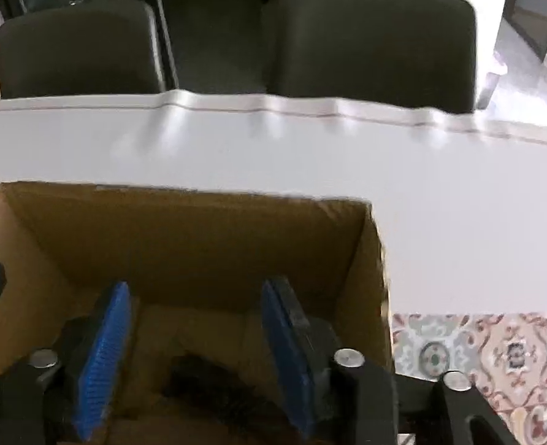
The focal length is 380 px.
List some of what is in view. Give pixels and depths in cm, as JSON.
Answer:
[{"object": "dark bristly brush", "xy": [226, 393], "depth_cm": 26.0}]

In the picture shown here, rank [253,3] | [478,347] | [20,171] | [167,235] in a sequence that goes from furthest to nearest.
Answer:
[253,3] > [20,171] > [478,347] > [167,235]

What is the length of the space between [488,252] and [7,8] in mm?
1945

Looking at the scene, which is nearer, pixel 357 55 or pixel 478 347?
pixel 478 347

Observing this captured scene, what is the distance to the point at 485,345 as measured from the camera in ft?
0.98

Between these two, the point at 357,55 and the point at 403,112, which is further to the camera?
the point at 357,55

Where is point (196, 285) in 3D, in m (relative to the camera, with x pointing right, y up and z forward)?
(-0.056, -0.047, 0.273)

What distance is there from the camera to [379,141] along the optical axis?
45.5 cm

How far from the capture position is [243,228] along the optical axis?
0.22 meters

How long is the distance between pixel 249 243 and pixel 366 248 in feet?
0.23

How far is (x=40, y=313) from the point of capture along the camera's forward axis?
10.10 inches

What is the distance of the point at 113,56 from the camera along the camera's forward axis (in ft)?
1.71

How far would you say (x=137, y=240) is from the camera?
234mm

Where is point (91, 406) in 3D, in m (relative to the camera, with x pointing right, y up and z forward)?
(-0.038, -0.042, 0.070)

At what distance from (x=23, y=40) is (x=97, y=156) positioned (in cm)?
34.3

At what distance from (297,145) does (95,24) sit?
0.38 meters

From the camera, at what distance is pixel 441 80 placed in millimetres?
600

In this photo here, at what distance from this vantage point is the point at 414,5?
0.55 meters
